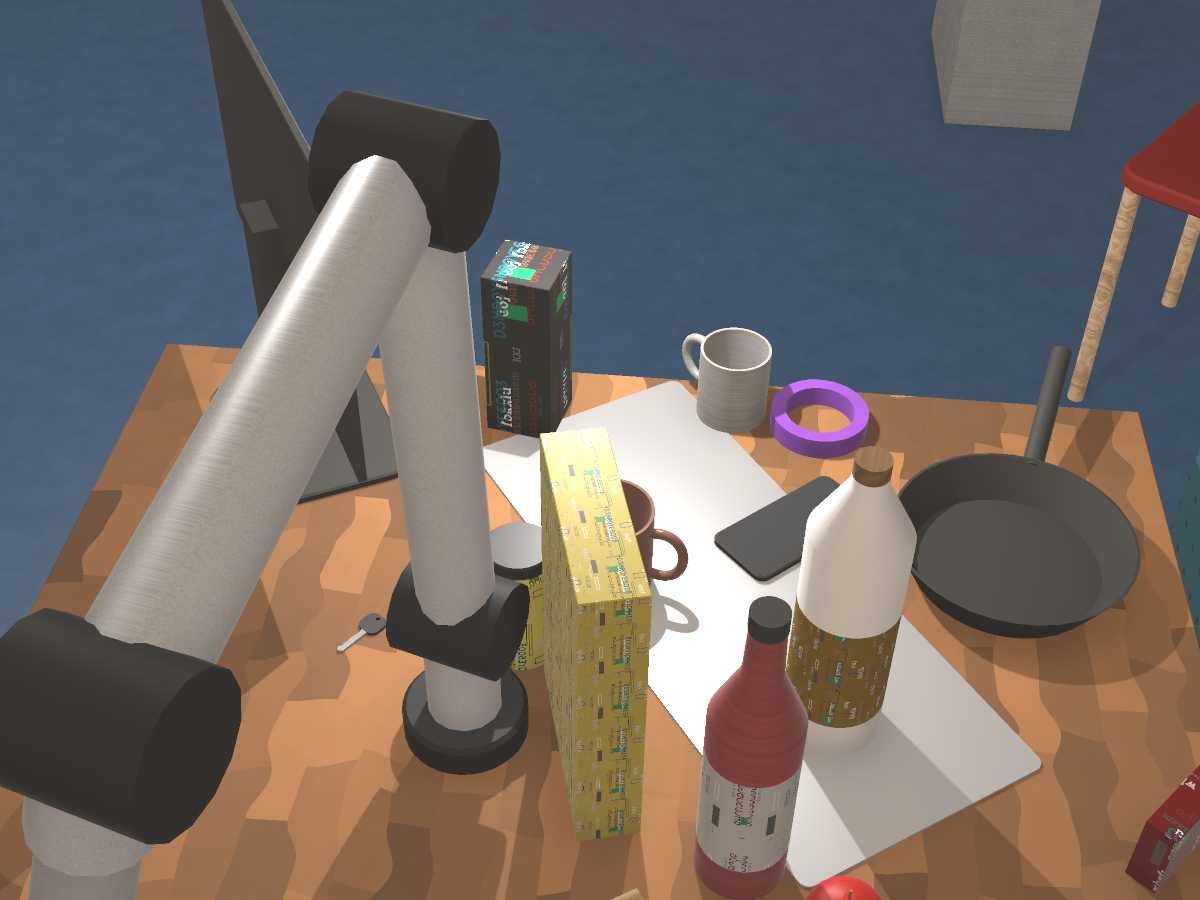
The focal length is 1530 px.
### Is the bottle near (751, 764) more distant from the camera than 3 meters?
No.

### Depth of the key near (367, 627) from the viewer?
1.45 meters.

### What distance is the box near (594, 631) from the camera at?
1.11 meters.

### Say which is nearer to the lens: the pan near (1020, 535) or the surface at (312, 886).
The surface at (312, 886).

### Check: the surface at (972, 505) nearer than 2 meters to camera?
Yes.

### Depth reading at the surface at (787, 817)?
1.18 meters.

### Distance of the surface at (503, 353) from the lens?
1.59 meters.

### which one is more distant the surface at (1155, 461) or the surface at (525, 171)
The surface at (525, 171).

